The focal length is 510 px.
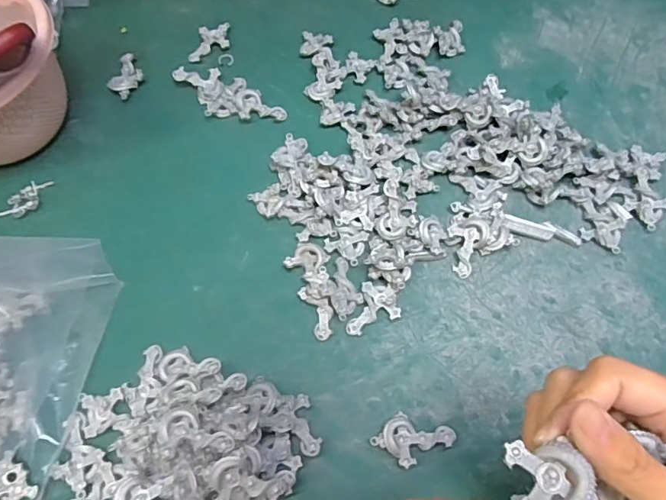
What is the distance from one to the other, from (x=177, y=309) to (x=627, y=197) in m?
0.352

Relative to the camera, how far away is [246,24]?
0.494m

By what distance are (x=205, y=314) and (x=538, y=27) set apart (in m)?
0.405

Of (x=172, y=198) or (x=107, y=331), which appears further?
(x=172, y=198)

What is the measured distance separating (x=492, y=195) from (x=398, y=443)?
0.650ft

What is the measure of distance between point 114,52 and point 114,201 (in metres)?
0.165

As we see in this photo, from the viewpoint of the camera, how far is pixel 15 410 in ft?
1.107

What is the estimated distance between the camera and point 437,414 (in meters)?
0.332

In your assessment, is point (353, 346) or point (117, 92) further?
point (117, 92)

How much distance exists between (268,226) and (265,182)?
0.039 meters

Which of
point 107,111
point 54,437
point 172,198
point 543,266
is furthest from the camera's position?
point 107,111

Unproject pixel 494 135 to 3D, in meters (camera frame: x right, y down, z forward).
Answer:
(0.129, -0.091, 0.404)

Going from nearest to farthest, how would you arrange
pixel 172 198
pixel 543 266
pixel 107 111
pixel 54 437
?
pixel 54 437 < pixel 543 266 < pixel 172 198 < pixel 107 111

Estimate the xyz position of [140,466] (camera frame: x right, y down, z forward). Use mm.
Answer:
(-118, 133, 314)

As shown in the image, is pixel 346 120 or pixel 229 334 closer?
pixel 229 334

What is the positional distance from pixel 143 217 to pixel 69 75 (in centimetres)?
17.3

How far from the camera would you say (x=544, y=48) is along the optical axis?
469 millimetres

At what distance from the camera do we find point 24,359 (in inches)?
14.12

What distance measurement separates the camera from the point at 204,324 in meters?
0.370

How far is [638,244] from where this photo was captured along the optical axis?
37.8cm

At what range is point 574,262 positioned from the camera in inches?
14.67

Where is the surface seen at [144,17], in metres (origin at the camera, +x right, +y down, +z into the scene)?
(-0.183, -0.225, 0.502)

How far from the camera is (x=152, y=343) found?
0.360m
